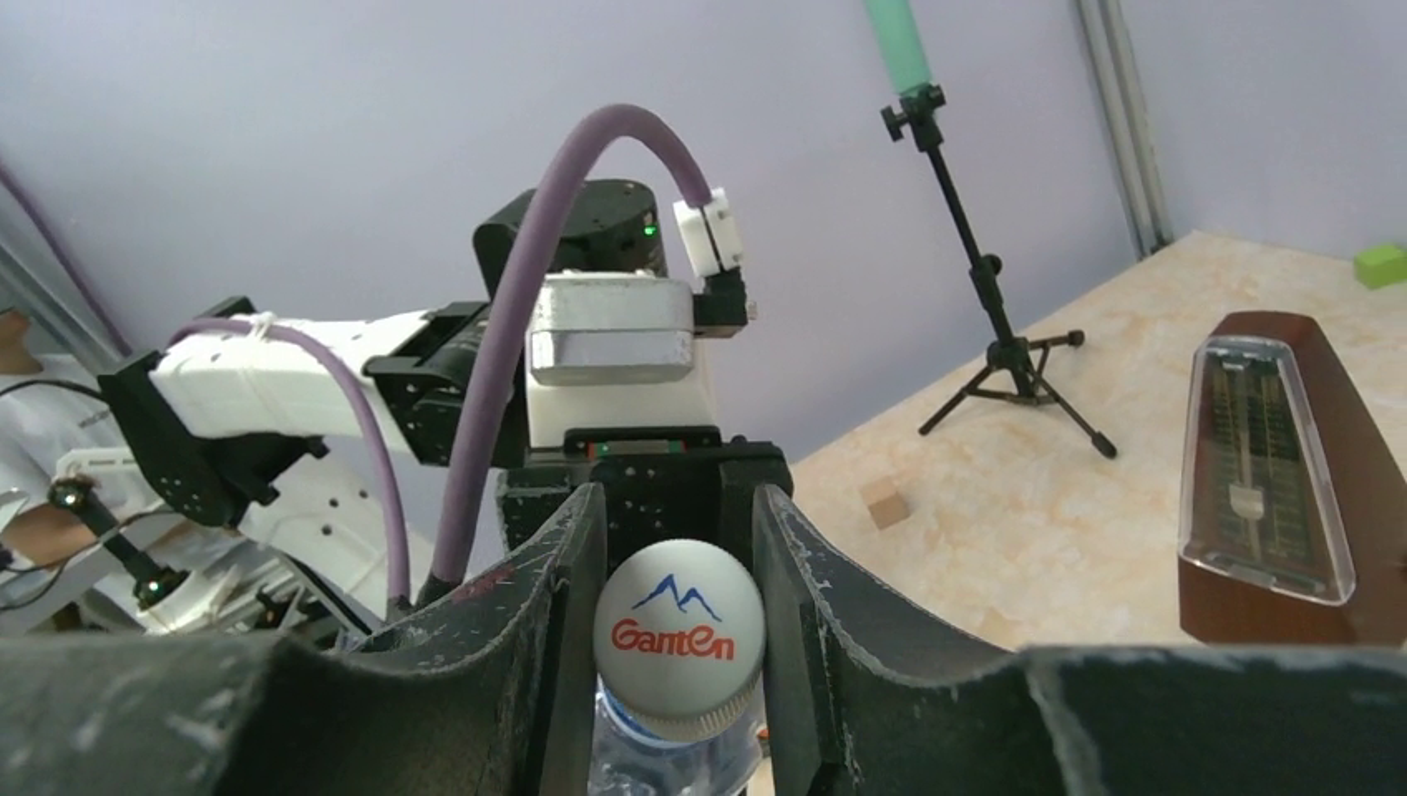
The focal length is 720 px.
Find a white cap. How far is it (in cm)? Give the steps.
Pixel: (681, 622)
Edges: (679, 539), (679, 740)
Size in the image = 740 − 539 = 201 px
Physical size ≈ 3.2 cm
Distance from the camera = focal length × physical size ÷ size in the image = 720 × 3.2 ÷ 201 = 11.5 cm
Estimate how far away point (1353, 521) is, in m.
0.346
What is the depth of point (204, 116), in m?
0.629
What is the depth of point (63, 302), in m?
0.646
